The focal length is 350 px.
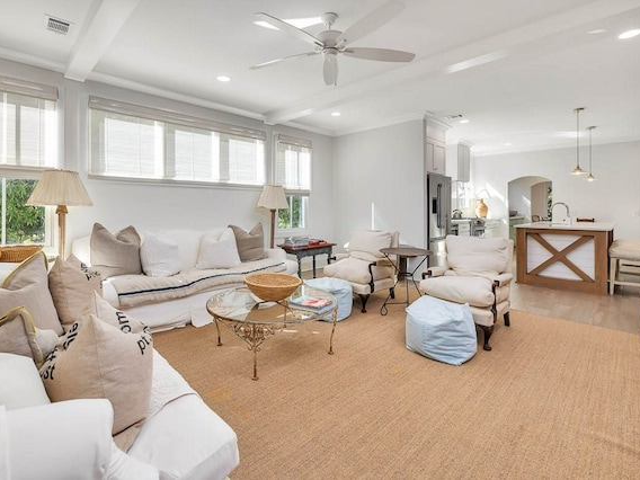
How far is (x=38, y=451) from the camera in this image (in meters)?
0.62

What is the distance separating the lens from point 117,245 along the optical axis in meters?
3.41

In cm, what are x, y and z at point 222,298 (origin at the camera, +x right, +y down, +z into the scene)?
(-81, 48, 289)

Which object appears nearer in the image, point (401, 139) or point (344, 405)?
point (344, 405)

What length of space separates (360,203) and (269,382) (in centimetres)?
444

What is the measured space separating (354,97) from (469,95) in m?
1.58

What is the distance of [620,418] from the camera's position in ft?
6.69

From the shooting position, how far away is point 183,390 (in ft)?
4.06

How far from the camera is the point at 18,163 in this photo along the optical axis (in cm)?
332

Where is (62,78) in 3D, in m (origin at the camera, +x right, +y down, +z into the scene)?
(-2.70, -1.69, 3.57)

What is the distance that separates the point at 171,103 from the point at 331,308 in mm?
3475

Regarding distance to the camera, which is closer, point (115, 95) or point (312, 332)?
point (312, 332)

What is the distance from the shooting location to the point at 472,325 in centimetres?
283

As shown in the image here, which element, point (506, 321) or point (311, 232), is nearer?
point (506, 321)

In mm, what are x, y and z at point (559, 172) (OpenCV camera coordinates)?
(5317, -1493, 8119)

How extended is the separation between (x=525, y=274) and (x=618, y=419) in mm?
3765

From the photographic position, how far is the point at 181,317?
3.43 meters

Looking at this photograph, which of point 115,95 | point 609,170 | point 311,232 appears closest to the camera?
point 115,95

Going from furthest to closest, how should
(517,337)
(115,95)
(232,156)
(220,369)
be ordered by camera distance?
(232,156) > (115,95) > (517,337) > (220,369)

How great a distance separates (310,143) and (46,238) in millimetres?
4152

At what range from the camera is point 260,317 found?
8.17 feet

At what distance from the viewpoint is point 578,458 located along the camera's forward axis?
5.65 feet

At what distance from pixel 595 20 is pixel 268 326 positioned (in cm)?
317
